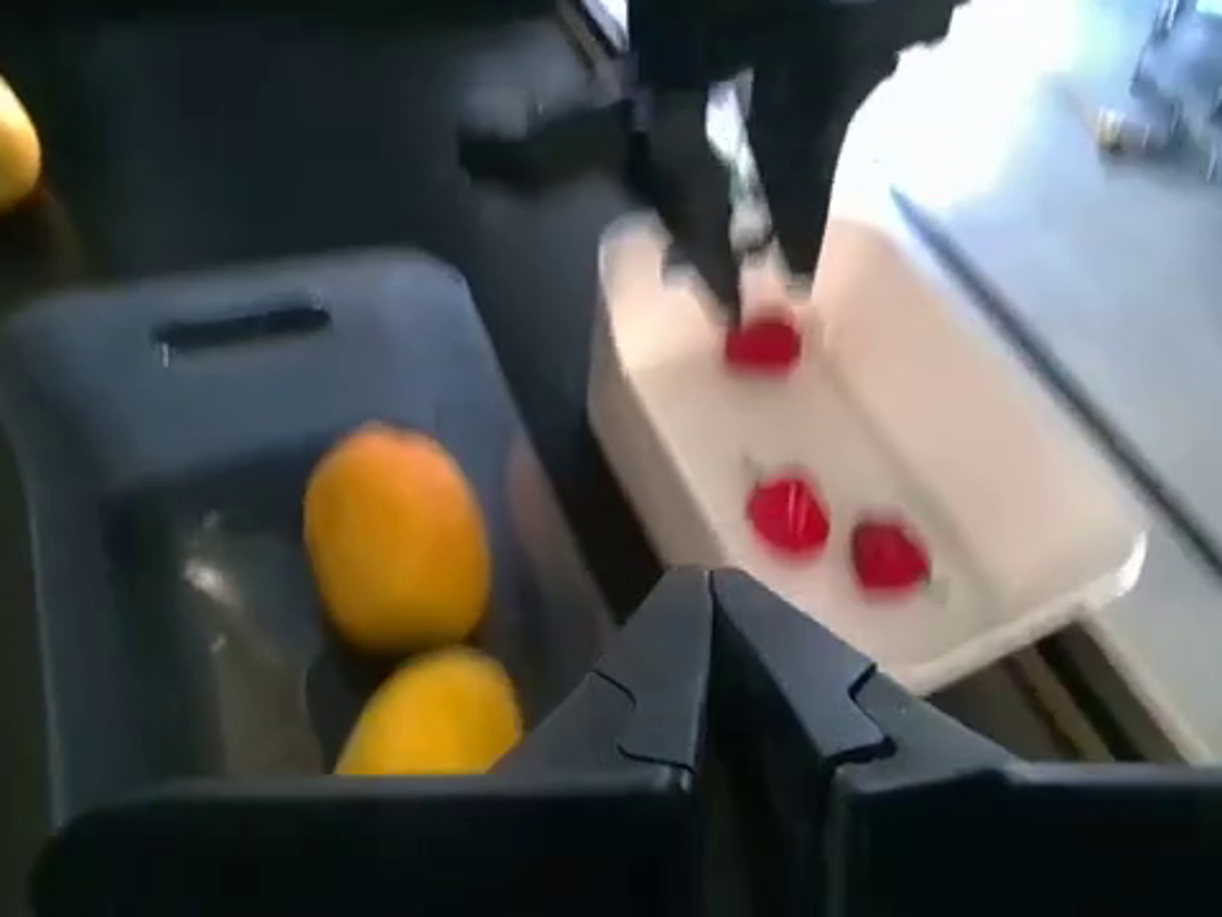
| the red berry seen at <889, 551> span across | 0.029 metres |
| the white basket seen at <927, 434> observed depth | 0.361 metres |
